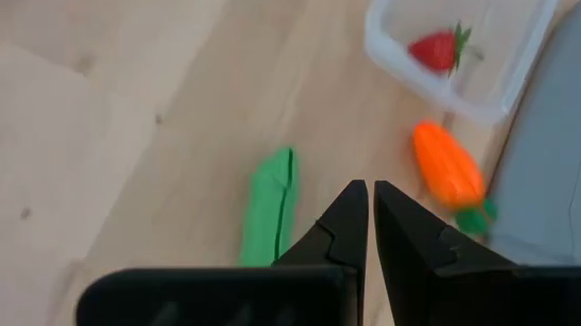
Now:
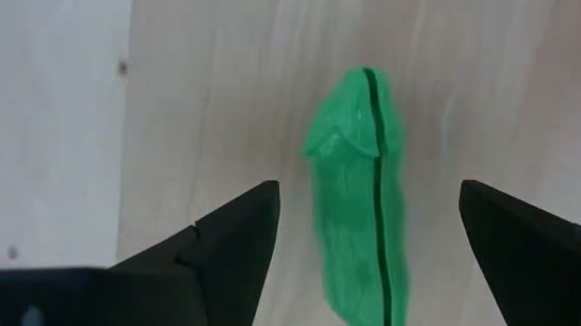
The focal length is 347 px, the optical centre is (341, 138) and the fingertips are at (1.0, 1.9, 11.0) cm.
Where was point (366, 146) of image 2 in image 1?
[282, 181]
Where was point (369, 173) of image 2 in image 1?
[280, 194]
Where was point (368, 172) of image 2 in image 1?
[280, 193]
